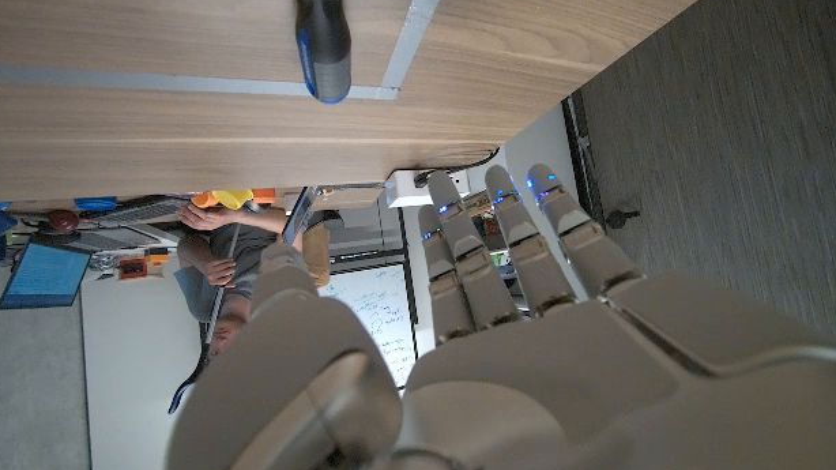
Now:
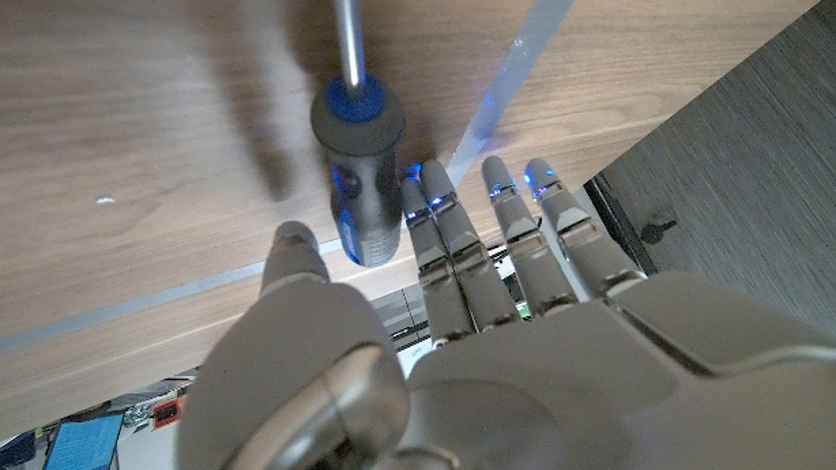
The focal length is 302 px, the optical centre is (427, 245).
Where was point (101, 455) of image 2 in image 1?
[66, 285]
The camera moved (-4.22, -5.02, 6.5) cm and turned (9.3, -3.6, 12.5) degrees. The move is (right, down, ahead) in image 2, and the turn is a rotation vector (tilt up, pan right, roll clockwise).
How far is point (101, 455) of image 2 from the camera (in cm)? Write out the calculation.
Match in image 1: (66, 285)
Lens distortion: small, but non-square pixels can throw off triangulation
Depth by eye ≈ 72.2 cm
